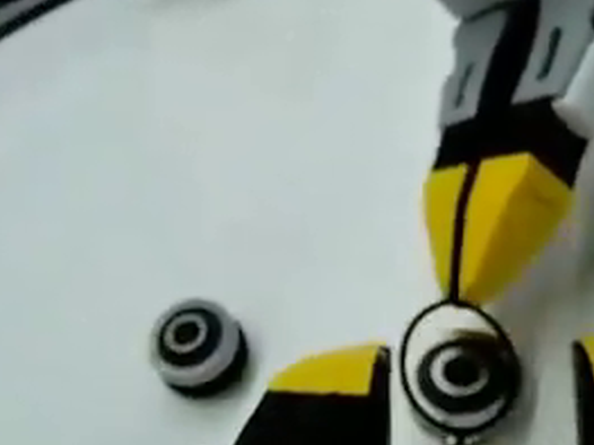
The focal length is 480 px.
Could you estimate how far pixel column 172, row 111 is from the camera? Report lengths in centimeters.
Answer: 39.9 cm
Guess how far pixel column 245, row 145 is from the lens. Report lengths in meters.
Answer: 0.331 m
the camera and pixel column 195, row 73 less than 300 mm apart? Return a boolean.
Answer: false
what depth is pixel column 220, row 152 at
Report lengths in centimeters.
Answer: 33.2 cm
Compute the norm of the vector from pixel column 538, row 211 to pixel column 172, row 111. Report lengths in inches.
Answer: 13.2 in
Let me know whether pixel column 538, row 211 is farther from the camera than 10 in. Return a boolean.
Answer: false
